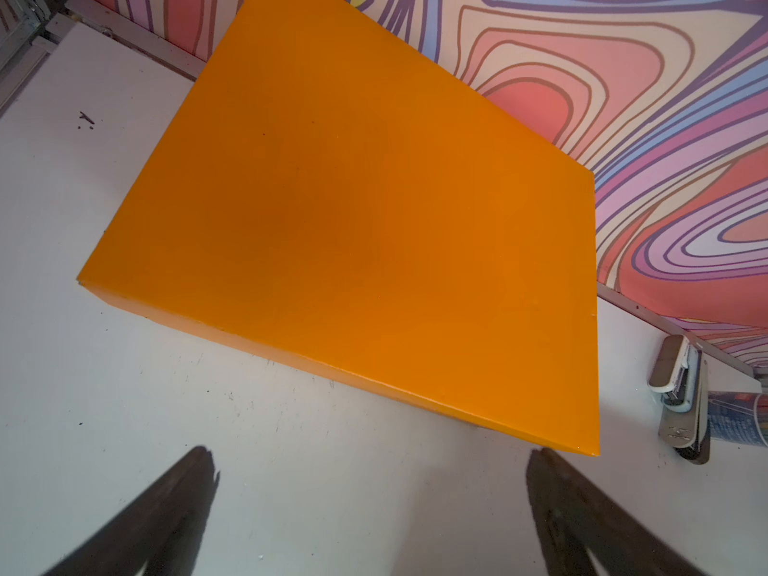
**Question:** The orange box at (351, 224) closer than 73 millimetres to the fingertips?
1) No
2) Yes
**Answer:** 1

